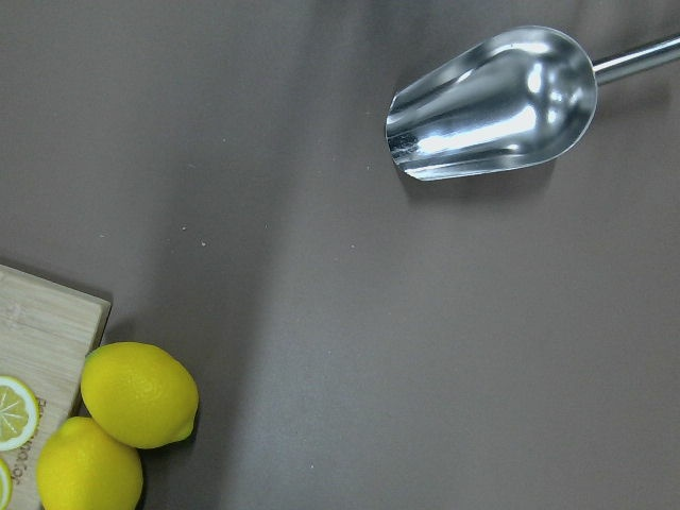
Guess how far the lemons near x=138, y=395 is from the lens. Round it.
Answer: 13 in
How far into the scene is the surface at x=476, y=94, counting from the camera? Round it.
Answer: 14 in
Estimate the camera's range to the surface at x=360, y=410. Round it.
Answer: 16 in
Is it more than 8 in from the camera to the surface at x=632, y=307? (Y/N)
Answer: Y
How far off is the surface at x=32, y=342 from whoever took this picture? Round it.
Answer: 15 in
